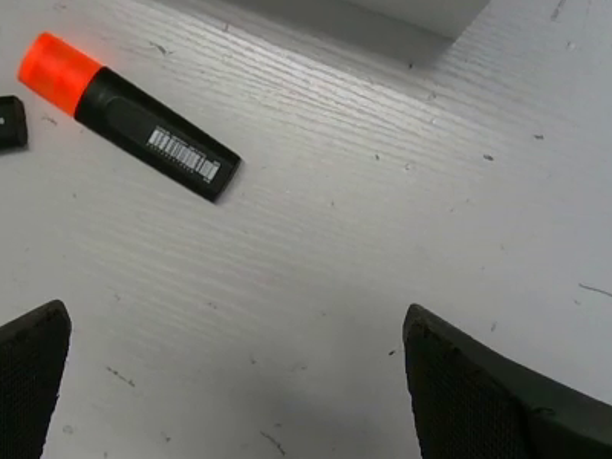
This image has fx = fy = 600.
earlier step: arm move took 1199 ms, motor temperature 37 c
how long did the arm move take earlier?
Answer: the arm move took 1199 ms.
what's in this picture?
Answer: a black highlighter with a bright orange cap lies on a scuffed pale surface, with dark gripper fingers at the bottom corners and parts of other objects at the edges.
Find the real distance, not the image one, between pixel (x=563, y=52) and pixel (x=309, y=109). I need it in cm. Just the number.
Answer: 10.8
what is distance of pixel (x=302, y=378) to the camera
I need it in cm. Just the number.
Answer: 27.6
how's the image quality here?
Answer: a bit soft, but clear enough
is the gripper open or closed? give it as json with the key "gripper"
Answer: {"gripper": "open"}
